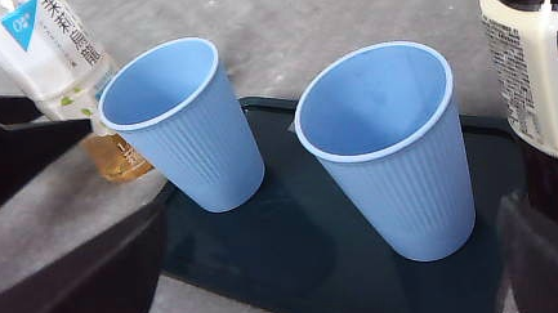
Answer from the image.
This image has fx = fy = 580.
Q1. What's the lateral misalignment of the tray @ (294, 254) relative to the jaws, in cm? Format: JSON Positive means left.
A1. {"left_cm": 2.4}

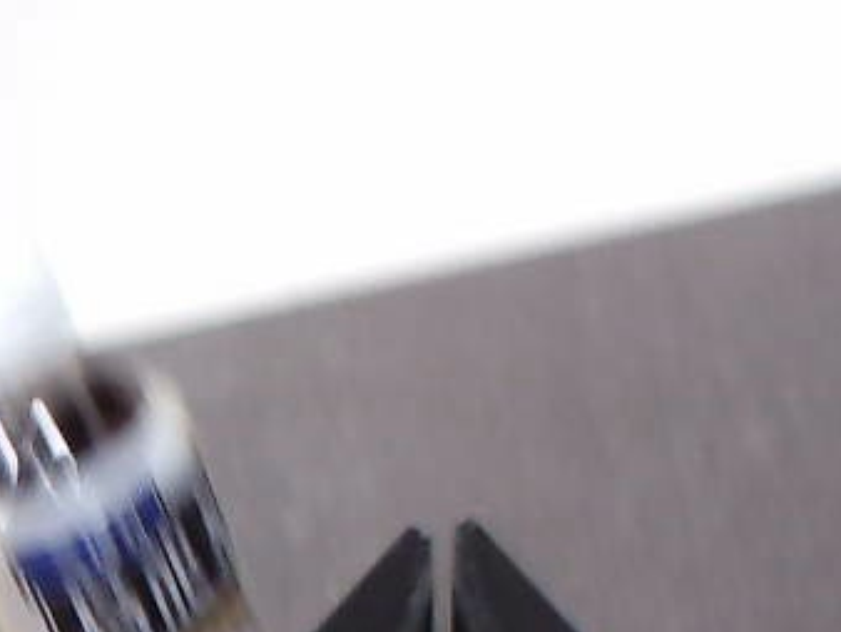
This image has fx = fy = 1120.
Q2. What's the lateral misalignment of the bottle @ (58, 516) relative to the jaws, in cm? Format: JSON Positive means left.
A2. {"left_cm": 7.6}

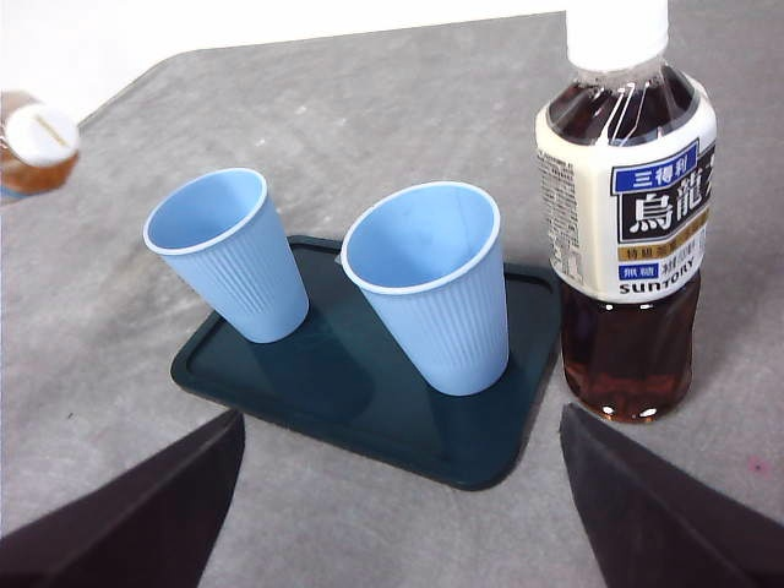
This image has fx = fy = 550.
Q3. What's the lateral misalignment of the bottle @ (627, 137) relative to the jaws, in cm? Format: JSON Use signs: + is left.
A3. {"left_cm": -7.3}

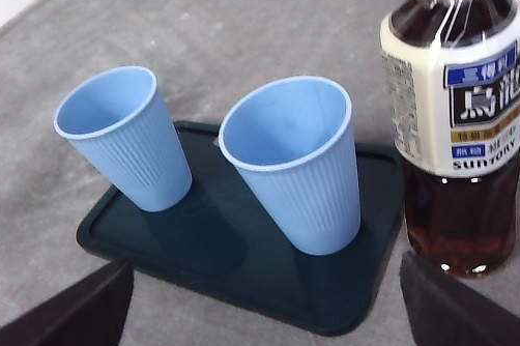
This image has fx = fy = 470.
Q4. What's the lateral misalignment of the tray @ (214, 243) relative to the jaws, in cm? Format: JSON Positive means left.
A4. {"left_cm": 4.0}

